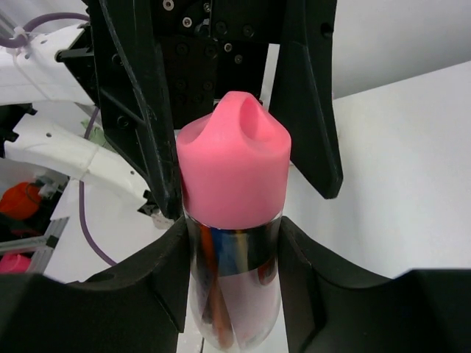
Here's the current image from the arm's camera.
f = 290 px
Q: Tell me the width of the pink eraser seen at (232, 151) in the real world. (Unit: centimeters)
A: 3.7
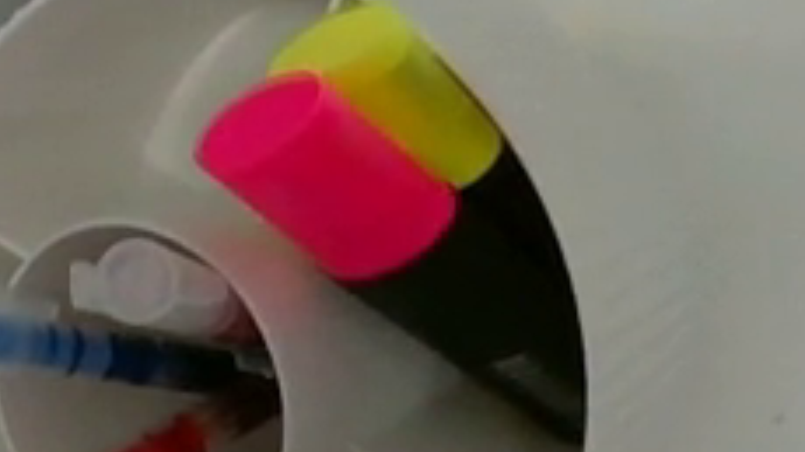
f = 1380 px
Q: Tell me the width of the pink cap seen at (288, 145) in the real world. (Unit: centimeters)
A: 2.1
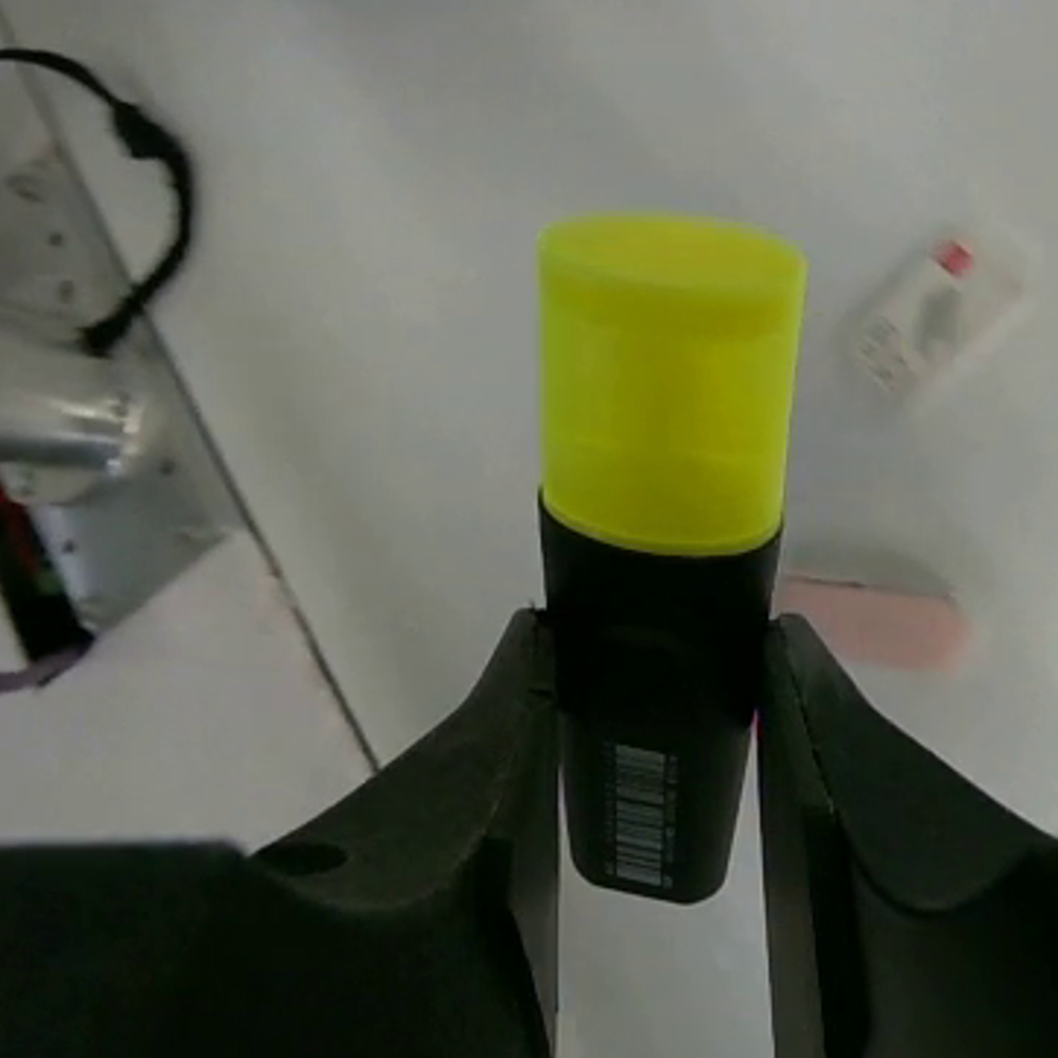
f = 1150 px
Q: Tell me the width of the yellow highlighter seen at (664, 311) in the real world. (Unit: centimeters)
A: 2.7
